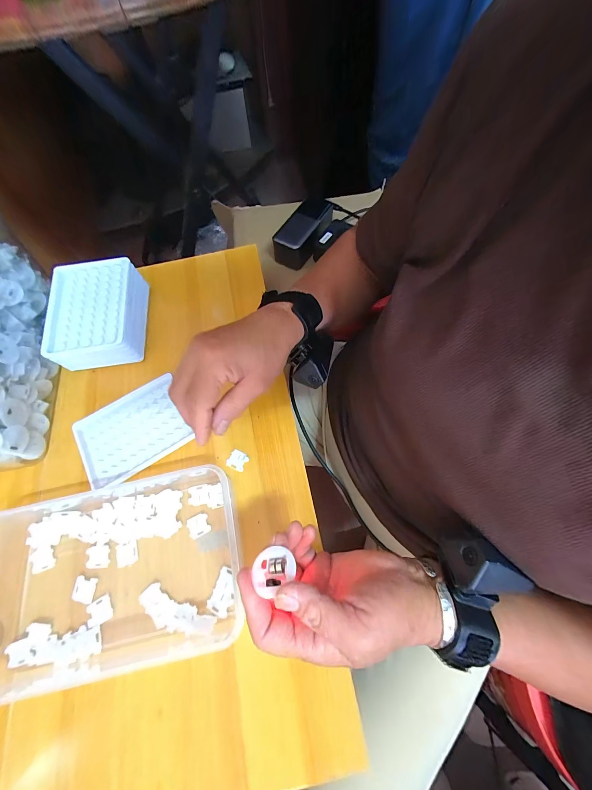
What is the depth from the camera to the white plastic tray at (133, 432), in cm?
34.0
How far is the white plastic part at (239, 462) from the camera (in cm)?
32.4
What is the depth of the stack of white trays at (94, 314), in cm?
37.2
